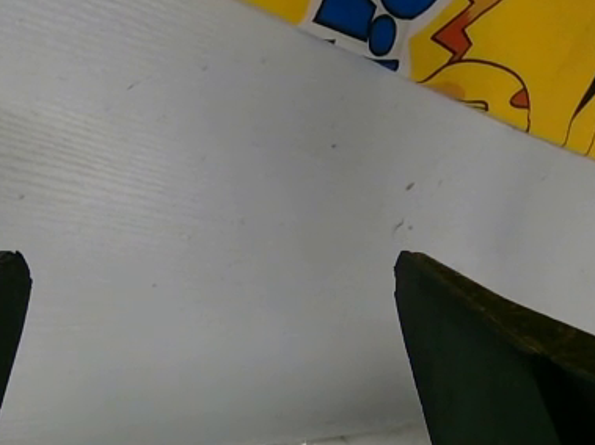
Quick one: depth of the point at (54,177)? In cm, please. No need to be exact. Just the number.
22

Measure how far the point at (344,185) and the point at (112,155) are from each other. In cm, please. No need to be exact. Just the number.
13

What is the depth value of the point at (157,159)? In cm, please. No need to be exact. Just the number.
24

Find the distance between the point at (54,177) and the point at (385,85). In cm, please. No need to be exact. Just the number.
16

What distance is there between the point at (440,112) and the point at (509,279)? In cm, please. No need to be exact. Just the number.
21

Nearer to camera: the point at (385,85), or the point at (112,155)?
point at (112,155)

